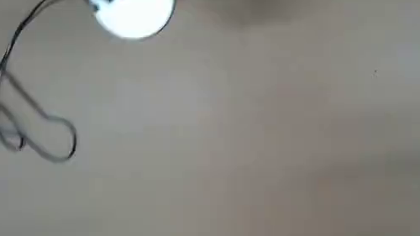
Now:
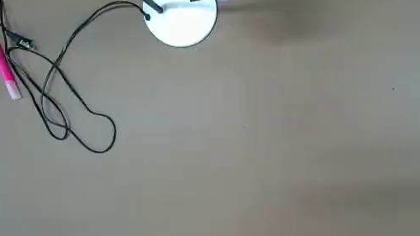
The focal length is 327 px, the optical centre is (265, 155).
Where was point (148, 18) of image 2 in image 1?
[96, 10]
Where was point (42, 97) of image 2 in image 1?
out of view
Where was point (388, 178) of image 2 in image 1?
[374, 168]
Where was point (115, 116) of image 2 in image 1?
[73, 118]
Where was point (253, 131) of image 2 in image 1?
[224, 127]
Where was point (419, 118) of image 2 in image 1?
[405, 100]
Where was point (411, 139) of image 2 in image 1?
[397, 125]
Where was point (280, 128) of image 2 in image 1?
[254, 121]
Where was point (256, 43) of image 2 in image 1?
[220, 29]
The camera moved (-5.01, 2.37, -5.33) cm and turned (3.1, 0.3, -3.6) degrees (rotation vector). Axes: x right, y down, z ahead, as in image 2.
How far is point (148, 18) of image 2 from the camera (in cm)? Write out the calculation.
In image 1: (96, 10)
Lens distortion: small
Without the rotation = (96, 10) rotated by (-3.1, -0.3, 3.6) degrees = (106, 20)
Disparity in x = 106 - 148 = -42 px
Pixels from centre = 106 - 265 = -159 px
Depth = (focal length × move right - pixels from centre × move ahead) / disparity = (327 × (-5.01) - (-159) × (-5.33)) / (-42) = (-1638.27 - 847.47) / (-42) = -2485.74 / (-42) = 59.2 cm
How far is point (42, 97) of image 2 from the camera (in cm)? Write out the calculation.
In image 1: out of view, so can't triangulate
Depth by eye ≈ 63.6 cm
